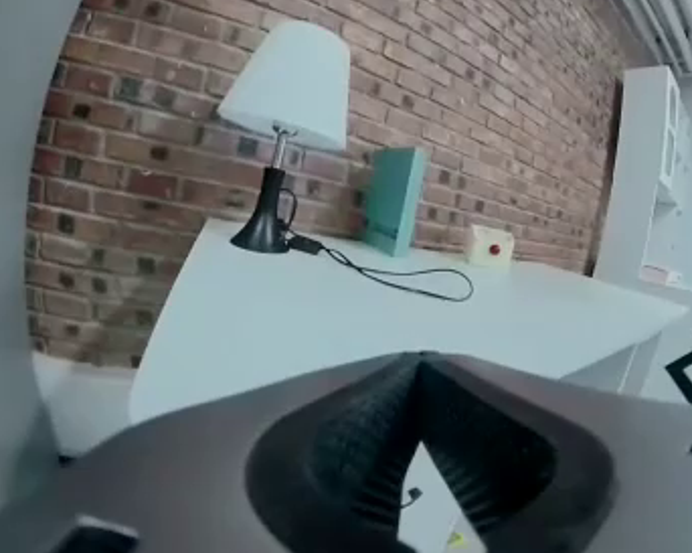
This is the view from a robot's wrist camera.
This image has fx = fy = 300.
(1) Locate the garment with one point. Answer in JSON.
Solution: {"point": null}
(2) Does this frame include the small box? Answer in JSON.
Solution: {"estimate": true}
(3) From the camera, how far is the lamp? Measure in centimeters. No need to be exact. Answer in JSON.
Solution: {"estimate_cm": 36}
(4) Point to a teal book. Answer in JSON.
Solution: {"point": [395, 197]}
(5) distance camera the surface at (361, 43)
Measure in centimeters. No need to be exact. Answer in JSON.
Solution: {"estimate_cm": 61}
